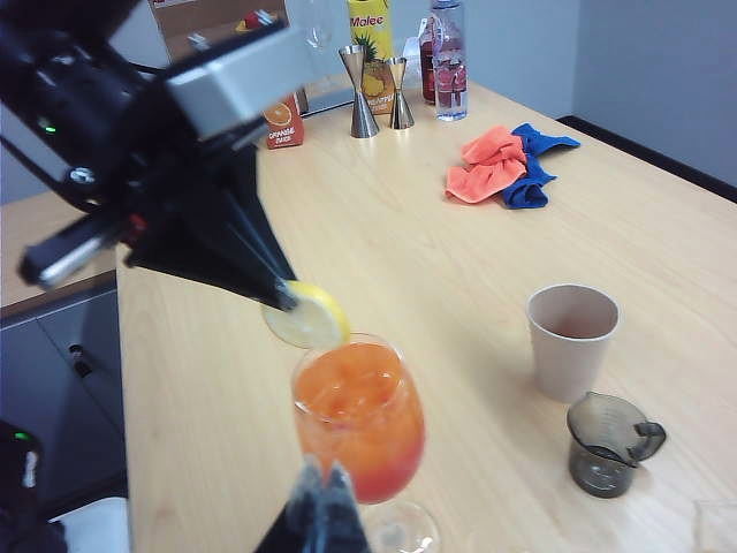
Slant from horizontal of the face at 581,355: 82 degrees
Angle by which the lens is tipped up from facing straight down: 52 degrees
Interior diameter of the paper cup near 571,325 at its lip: 6.7 centimeters
